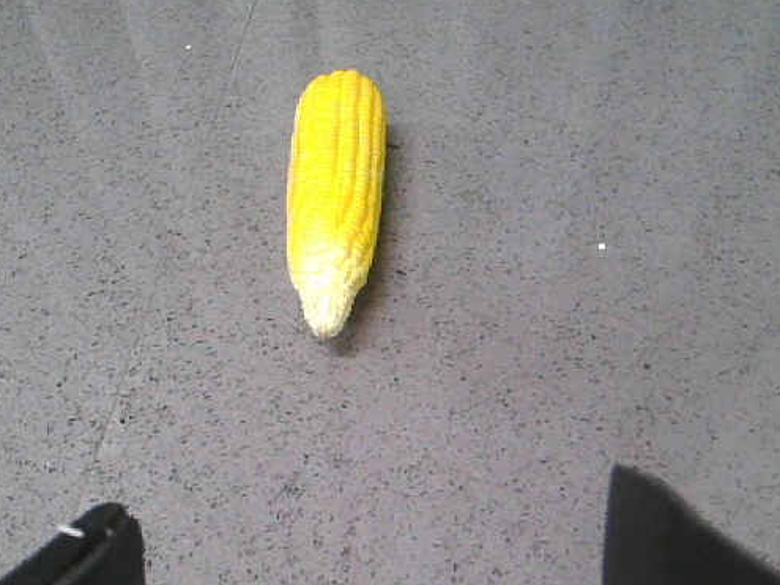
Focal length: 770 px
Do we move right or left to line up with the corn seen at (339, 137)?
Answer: left
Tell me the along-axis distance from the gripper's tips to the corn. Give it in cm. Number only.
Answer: 30.8
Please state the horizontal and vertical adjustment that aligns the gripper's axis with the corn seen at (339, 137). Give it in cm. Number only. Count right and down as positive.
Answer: -1.8, -2.9
